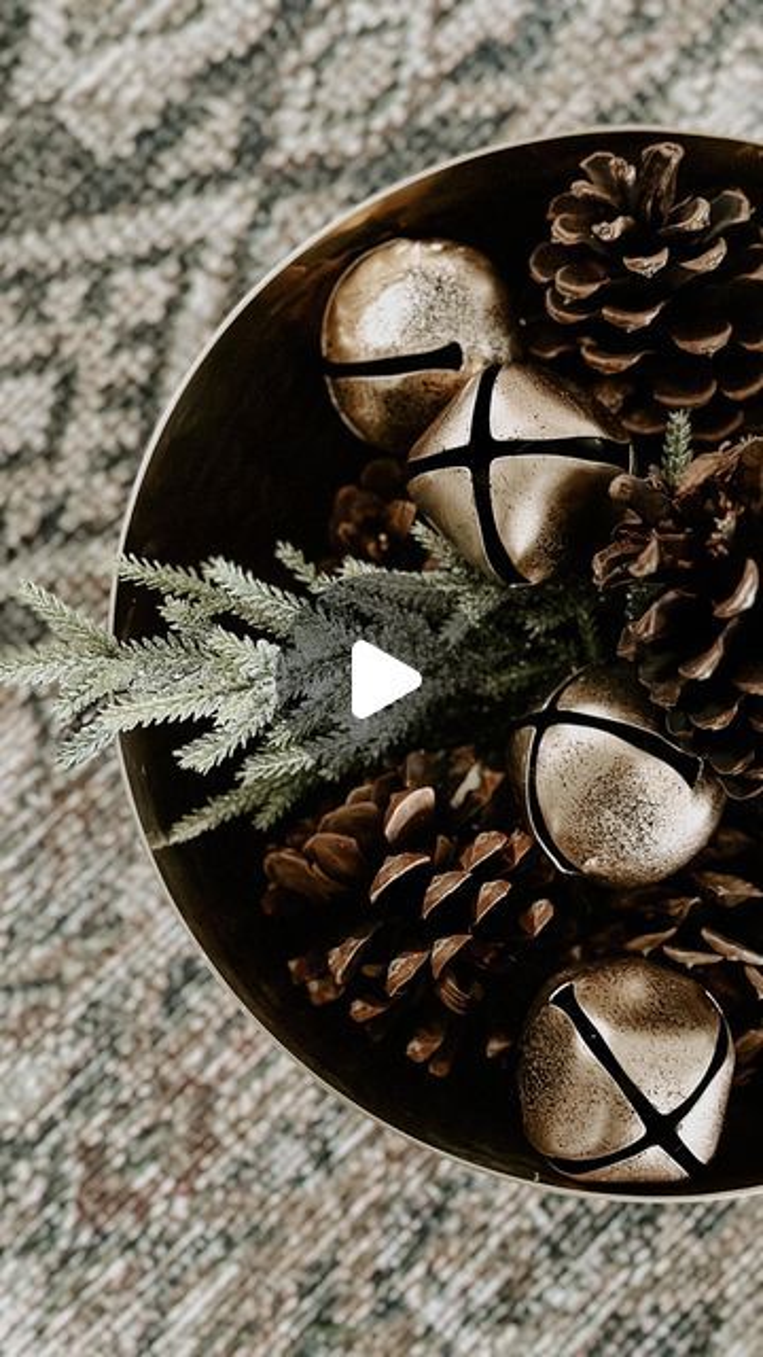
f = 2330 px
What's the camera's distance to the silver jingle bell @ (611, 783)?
Maybe 0.513 m.
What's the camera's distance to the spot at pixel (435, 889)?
Maybe 0.523 m.
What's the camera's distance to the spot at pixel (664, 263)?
Maybe 0.523 m.
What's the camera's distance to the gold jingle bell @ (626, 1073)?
Maybe 0.526 m.
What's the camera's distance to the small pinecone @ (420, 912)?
Maybe 0.539 m.
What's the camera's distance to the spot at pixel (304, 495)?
Maybe 0.592 m.
